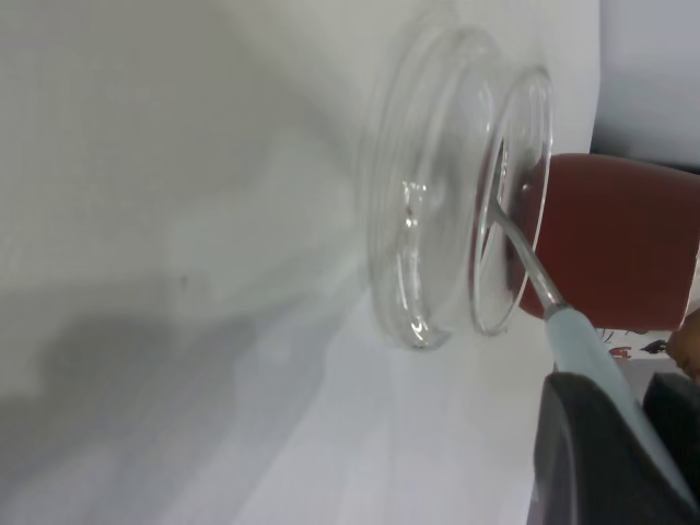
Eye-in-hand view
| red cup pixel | (x=623, y=240) |
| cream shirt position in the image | no cream shirt visible |
